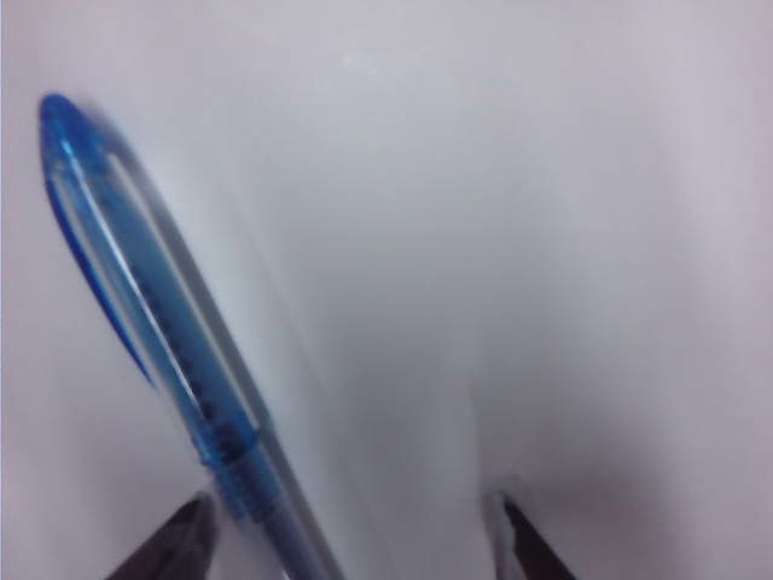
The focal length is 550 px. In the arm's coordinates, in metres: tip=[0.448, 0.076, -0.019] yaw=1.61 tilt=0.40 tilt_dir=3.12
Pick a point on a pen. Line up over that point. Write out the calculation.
Pen: at (158, 328)
Where the gripper would land: (349, 450)
Error right in the image ≈ -0.035 m
Error up in the image ≈ 0.027 m
Image right, in the arm's axes = (cos(yaw), sin(yaw)) = (cos(1.61), sin(1.61)) = (-0.039, 0.999)
Image up, in the arm's axes = (-sin(yaw), cos(yaw)) = (-0.999, -0.039)
Move = error right × image right + error up × image up = -0.035 × (-0.039, 0.999) + 0.027 × (-0.999, -0.039) = (-0.026, -0.036) m
Goal = tip + move = (0.448, 0.076) + (-0.026, -0.036) = (0.422, 0.040) m
Length of the move = √((-0.026)² + (-0.036)²) = 0.044 m
Lined up before moving (within 0.02 m)? 0.044 ≥ 0.02, so no
